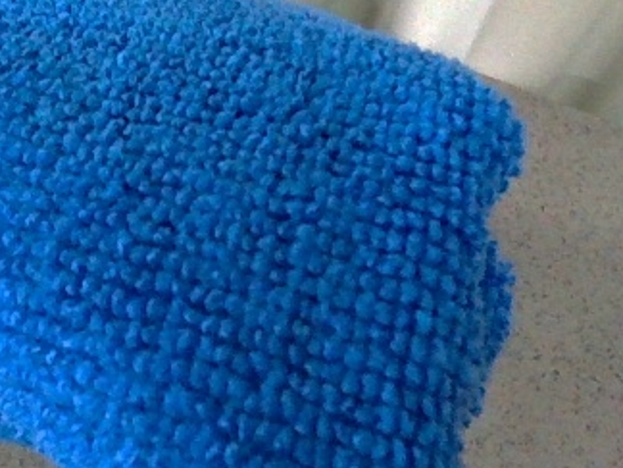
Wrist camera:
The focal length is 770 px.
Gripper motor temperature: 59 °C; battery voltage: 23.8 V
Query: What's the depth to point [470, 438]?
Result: The camera is 35.9 cm from point [470, 438].
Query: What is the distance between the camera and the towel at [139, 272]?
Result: Approximately 6.6 cm.
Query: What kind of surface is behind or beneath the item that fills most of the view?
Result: A speckled surface
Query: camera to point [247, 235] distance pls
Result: I'd say 6.9 cm.
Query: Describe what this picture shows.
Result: A close-up of a fluffy, textured blue cloth over a speckled greyish-beige surface, with something pale and out of focus in the top right corner.
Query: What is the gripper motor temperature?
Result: 59 °C
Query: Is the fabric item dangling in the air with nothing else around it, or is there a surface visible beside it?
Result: There is a surface visible beside it.
